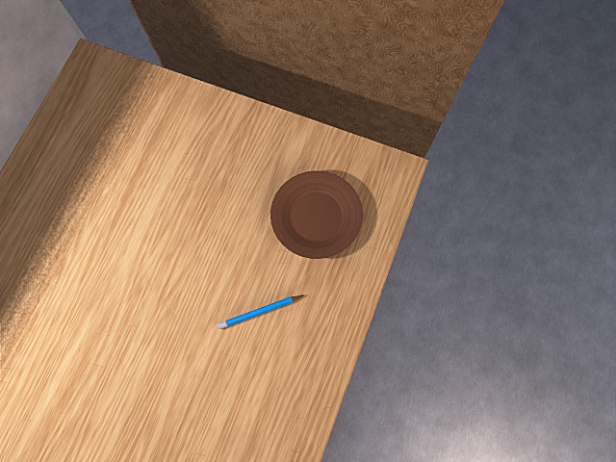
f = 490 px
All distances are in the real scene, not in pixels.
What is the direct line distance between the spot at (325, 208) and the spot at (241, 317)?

0.22 m.

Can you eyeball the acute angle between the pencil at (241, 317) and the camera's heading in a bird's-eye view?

74°.

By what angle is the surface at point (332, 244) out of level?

24°.

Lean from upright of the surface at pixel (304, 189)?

64°.

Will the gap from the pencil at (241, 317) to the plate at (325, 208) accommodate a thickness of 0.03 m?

Yes.

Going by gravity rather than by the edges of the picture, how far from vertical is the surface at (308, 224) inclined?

90°.

